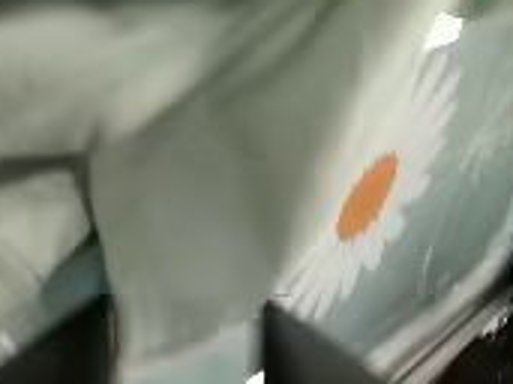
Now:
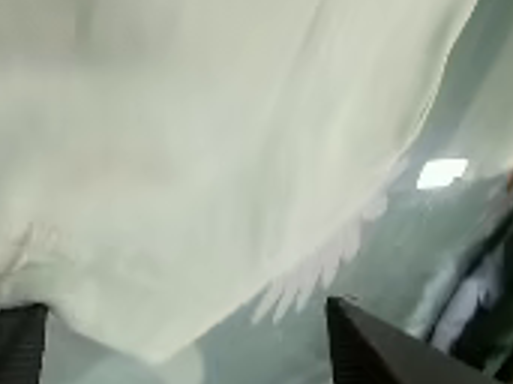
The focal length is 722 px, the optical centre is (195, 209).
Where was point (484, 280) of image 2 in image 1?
out of view
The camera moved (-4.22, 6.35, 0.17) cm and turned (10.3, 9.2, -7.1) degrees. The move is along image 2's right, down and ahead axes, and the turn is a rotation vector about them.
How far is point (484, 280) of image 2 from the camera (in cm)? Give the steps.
Match in image 1: out of view, so can't triangulate
Depth by eye ~ 55.3 cm
